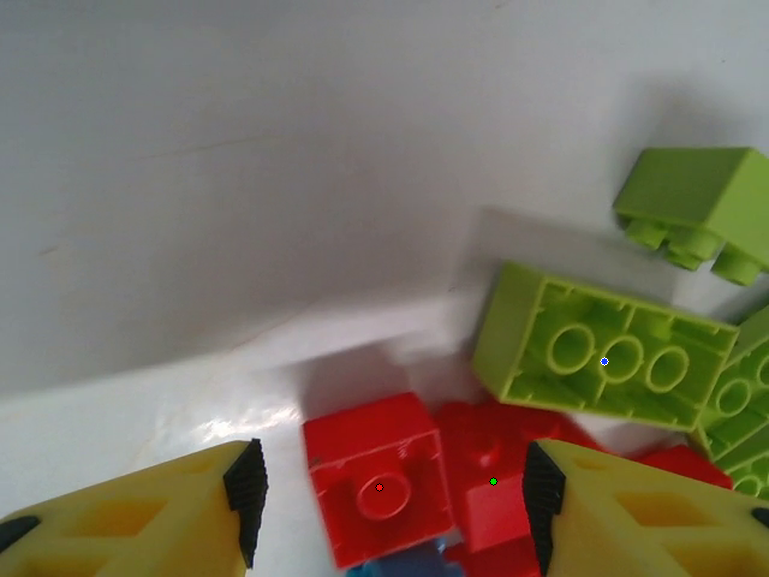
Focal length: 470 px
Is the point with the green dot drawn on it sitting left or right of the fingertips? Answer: I'm going with right.
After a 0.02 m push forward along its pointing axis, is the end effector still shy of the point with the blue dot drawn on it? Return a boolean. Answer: true
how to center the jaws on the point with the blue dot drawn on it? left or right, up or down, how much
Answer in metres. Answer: About 0.057 m right and 0.000 m up.
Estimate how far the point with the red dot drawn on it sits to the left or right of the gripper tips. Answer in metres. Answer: Estimate: 0.003 m left.
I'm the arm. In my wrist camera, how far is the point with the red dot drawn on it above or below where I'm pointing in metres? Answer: Around 0.020 m down, I think.
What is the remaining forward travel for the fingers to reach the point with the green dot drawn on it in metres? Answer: Close to 0.010 m.
